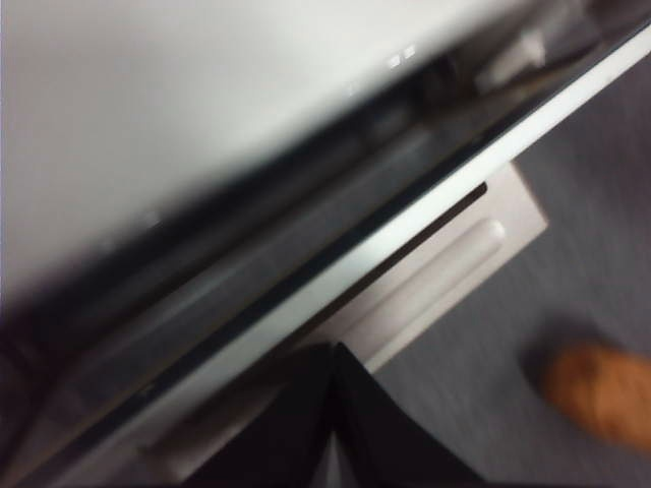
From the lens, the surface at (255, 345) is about 91 mm away.
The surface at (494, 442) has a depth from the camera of 309 mm.
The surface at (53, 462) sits 86 mm from the camera.
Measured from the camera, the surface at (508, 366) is 317 mm away.
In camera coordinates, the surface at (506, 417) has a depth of 312 mm.
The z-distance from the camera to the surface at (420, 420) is 304 mm.
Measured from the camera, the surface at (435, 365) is 310 mm away.
